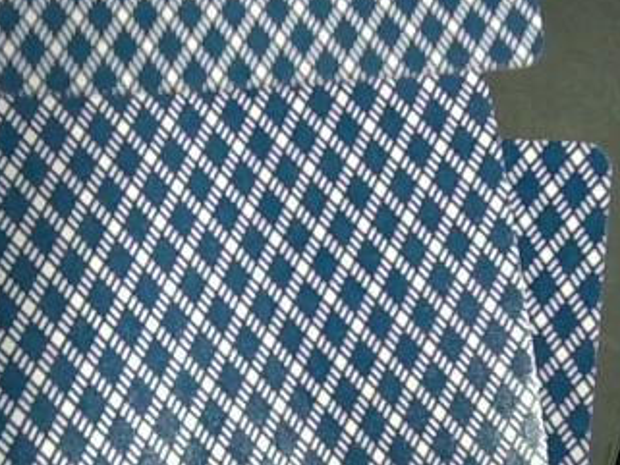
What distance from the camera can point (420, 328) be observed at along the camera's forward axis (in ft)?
0.255

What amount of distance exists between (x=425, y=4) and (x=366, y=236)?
0.025 meters

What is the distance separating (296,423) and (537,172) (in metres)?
0.038

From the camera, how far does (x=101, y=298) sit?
0.071 m

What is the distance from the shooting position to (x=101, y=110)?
7.3 centimetres

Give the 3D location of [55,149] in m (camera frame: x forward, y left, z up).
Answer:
(0.072, 0.024, 0.008)

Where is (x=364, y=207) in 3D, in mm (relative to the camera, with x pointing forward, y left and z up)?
(79, -5, 3)

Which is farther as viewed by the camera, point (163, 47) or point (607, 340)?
point (607, 340)

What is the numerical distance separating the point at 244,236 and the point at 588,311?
0.039m

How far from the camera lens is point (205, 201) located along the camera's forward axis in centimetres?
7.5

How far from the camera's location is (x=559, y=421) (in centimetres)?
8.2

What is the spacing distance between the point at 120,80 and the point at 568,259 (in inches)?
2.01

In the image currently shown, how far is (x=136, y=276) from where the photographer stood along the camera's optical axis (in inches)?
2.85

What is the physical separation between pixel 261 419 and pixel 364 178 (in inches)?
1.05

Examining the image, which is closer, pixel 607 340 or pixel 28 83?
pixel 28 83

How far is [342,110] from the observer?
8.0cm

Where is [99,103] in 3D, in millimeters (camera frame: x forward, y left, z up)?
(73, 21, 13)

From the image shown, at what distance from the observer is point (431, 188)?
0.081 m

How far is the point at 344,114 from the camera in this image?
8.0 cm

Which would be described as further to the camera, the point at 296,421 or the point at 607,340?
the point at 607,340
